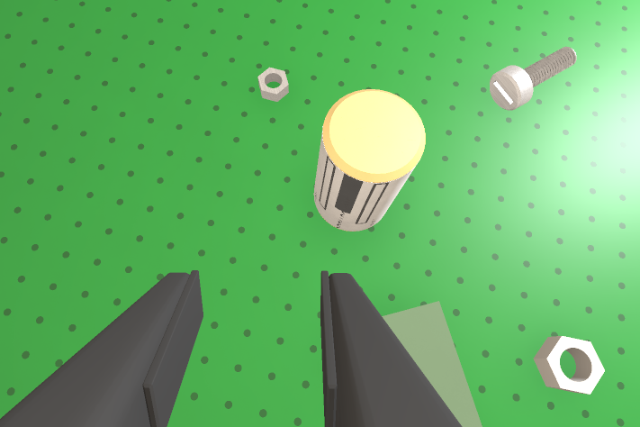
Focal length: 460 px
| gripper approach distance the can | 186 millimeters. |
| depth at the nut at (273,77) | 431 millimeters. |
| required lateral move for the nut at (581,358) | Right. |
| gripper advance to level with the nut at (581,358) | 193 millimeters. |
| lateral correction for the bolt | Right. |
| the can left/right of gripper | Right. |
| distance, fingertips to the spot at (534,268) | 354 millimeters. |
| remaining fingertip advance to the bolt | 329 millimeters. |
